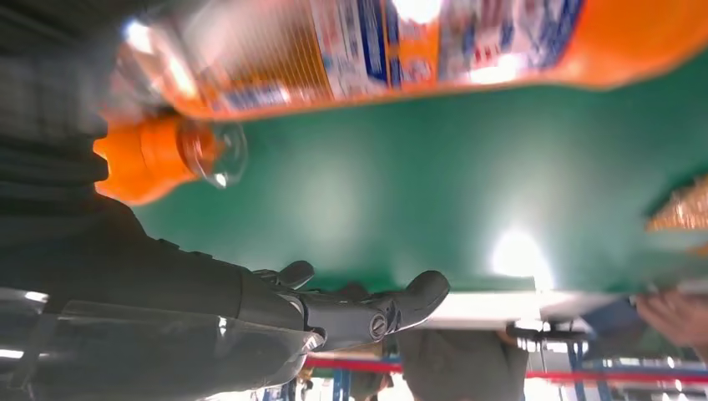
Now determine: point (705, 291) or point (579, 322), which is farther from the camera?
Point (579, 322).

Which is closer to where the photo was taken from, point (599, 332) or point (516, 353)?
Point (599, 332).

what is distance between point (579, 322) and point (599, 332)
8.7 cm.

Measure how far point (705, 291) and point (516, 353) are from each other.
96.7 cm.

